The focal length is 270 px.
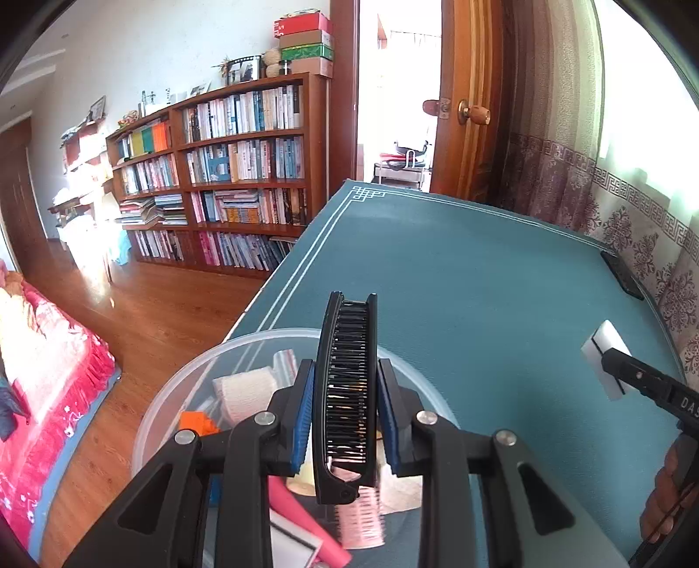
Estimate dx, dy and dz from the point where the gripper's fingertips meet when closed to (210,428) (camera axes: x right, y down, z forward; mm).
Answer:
(-92, 55, 22)

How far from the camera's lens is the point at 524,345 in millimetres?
242

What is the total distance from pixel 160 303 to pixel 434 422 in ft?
5.519

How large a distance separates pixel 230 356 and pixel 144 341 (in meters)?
1.300

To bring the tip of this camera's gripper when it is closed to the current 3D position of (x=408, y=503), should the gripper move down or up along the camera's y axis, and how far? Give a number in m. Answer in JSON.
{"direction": "down", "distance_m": 0.098}

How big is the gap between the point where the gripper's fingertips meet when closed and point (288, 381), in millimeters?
67

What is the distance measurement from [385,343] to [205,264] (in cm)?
165.3

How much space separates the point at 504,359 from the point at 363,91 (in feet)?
4.401

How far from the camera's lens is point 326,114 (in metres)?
1.050

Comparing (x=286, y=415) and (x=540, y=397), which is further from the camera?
(x=540, y=397)

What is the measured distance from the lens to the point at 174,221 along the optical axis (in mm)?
1416

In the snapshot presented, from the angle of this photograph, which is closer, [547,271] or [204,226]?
[547,271]

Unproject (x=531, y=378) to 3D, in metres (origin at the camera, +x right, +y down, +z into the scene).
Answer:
(0.186, 0.079, 0.211)

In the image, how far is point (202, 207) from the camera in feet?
4.427

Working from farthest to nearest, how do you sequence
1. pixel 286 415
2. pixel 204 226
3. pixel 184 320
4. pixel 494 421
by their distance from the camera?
pixel 204 226 > pixel 184 320 > pixel 494 421 > pixel 286 415

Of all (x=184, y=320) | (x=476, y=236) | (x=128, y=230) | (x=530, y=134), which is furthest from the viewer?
(x=128, y=230)

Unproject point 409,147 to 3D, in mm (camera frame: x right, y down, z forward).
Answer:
(726, -1692, 2586)

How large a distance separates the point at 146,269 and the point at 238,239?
0.915 m

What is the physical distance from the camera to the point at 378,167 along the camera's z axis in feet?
9.041

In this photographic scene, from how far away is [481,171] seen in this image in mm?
779

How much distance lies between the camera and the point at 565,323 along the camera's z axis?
0.861 ft

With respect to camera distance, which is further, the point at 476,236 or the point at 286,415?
the point at 476,236

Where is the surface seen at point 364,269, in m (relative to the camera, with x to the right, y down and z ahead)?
(0.025, -0.037, 0.339)

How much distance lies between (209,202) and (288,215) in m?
0.506

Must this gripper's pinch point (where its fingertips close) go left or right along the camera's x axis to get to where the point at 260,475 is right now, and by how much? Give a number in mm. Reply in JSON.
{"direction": "left", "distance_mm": 22}

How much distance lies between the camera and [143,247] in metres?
1.621

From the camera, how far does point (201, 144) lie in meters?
1.084
